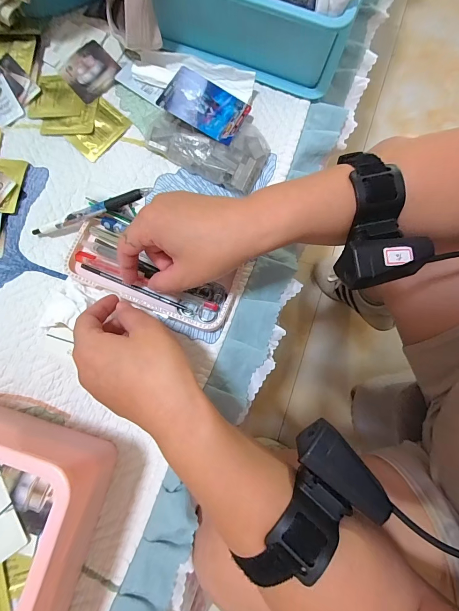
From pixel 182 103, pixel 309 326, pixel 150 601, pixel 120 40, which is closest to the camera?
pixel 150 601

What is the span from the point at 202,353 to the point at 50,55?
1.319 feet

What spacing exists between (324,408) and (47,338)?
65.5cm

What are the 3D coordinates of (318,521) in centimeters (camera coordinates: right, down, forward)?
(5.8, 14.0, 20.1)

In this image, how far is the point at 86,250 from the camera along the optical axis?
1.043ft

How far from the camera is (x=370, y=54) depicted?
1.260ft

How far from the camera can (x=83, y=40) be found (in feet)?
1.228

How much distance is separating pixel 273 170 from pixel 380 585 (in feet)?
1.170

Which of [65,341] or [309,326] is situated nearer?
[65,341]

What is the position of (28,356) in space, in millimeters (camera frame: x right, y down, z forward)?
(-200, 51, 311)

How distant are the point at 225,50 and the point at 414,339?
0.418 meters

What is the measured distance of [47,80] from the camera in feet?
1.214

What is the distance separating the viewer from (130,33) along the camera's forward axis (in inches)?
12.68

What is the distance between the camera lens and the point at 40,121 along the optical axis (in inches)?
14.29

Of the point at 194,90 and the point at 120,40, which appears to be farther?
the point at 120,40

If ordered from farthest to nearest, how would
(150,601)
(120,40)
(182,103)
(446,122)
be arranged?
(446,122), (120,40), (182,103), (150,601)

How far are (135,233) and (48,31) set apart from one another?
0.336 metres

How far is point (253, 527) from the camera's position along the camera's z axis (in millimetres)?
197

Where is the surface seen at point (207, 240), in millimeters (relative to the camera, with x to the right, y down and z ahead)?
(-16, -48, 230)

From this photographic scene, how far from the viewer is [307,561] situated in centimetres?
18.7

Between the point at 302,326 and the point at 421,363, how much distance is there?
1.210ft

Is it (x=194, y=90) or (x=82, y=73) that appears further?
(x=82, y=73)

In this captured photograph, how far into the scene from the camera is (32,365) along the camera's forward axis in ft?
1.012
